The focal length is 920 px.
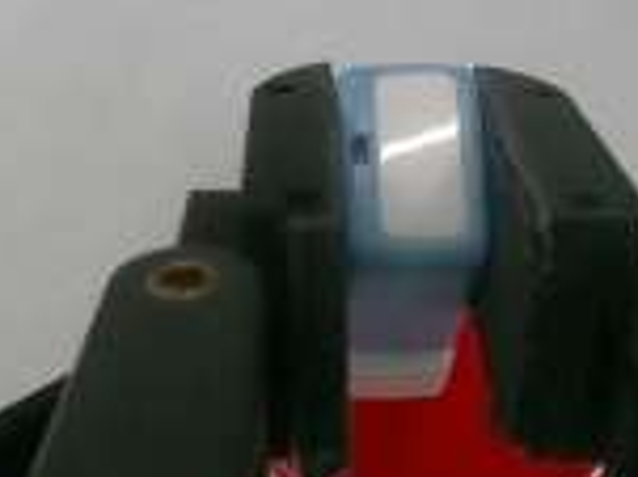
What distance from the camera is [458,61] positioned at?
7.71 inches

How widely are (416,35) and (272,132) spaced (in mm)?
106

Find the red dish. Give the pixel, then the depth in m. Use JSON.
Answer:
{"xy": [458, 466], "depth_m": 0.144}

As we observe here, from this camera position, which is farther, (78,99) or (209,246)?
(78,99)

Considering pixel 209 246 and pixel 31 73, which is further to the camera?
pixel 31 73

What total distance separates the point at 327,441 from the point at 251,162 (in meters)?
0.030

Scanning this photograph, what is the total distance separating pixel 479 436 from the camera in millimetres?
146

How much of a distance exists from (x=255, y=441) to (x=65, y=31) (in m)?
0.153

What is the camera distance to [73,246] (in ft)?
0.573

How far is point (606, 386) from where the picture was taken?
0.291ft

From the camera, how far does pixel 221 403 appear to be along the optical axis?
0.218 feet

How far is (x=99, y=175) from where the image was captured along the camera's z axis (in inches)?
7.16

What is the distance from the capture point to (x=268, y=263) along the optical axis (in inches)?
3.44

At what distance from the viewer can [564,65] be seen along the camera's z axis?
0.196 meters

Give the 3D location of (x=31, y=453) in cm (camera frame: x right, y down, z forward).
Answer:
(-2.4, 1.8, 7.6)

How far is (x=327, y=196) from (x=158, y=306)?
2.1 cm

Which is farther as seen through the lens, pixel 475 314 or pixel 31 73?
pixel 31 73

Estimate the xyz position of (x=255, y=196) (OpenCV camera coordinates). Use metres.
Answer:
(-0.006, -0.004, 0.090)
